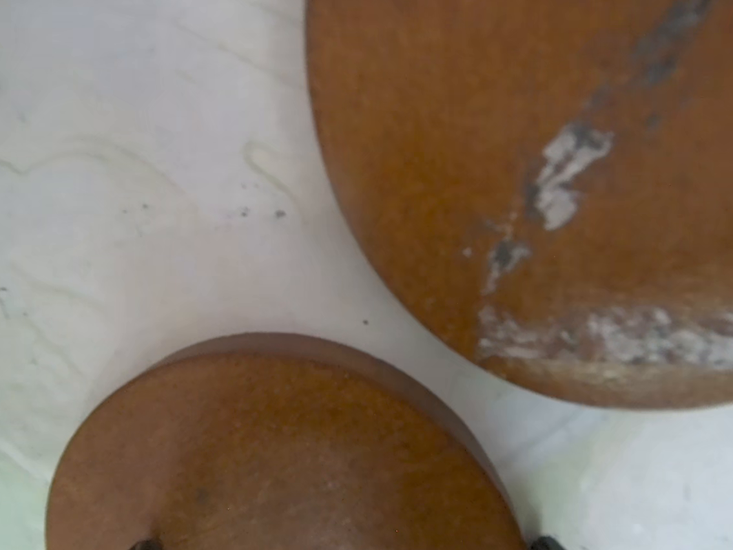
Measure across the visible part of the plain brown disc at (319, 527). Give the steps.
True size ≈ 10.1 cm
Edges: (46, 527), (518, 527)
Apparent size = 518 − 46 = 472 px
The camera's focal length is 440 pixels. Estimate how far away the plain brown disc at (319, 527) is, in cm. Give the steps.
Distance = focal length × true size ÷ apparent size = 440 × 10.1 ÷ 472 = 9.4 cm
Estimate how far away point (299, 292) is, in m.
0.088
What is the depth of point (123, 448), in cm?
9.0
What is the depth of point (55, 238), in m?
0.093
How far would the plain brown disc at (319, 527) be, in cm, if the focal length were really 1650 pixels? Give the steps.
Distance = focal length × true size ÷ apparent size = 1650 × 10.1 ÷ 472 = 35.3 cm
